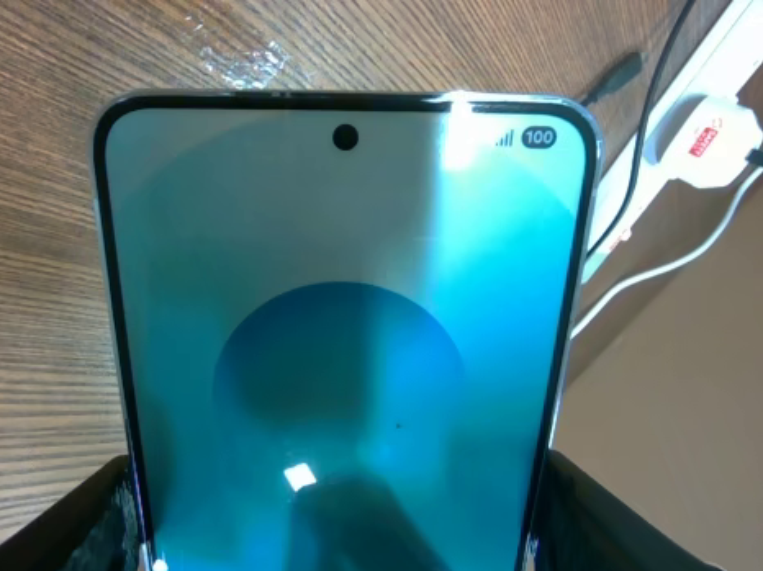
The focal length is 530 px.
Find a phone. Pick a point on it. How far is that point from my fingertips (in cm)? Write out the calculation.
Where the fingertips would meet: at (329, 483), depth ~ 9.5 cm
Phone: at (343, 229), depth ~ 7.4 cm
Ahead = object depth - fingertip depth = 7.4 - 9.5 = -2.1 cm
Right of the fingertips ~ 0.2 cm
Down from the fingertips ~ -4.3 cm
Distance = sqrt(ahead**2 + right**2 + down**2) = sqrt((-2.1)**2 + 0.2**2 + (-4.3)**2) = 4.8 cm
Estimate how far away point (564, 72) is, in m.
0.262
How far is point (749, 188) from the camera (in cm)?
67.9
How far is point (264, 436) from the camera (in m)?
0.085
